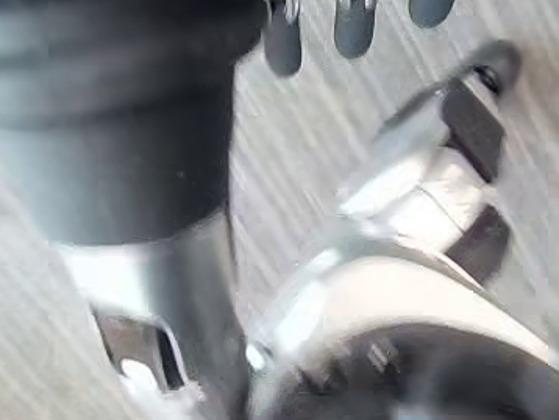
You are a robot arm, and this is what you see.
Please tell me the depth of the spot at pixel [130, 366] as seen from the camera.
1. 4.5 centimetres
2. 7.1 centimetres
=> 2. 7.1 centimetres
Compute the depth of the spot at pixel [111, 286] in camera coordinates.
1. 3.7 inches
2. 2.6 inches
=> 2. 2.6 inches
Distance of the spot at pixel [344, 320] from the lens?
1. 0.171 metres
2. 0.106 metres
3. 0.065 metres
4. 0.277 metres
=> 1. 0.171 metres
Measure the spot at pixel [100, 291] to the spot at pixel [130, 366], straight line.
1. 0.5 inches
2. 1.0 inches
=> 1. 0.5 inches
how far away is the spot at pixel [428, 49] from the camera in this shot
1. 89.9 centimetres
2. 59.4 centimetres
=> 2. 59.4 centimetres
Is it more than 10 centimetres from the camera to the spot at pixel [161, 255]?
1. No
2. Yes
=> 1. No
